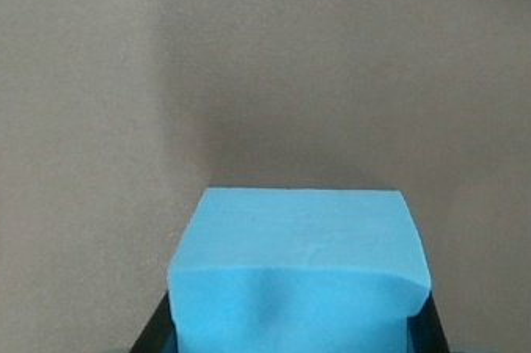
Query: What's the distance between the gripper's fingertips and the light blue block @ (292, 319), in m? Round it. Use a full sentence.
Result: The distance separating the light blue block @ (292, 319) from the fingertips is 0.04 metres.
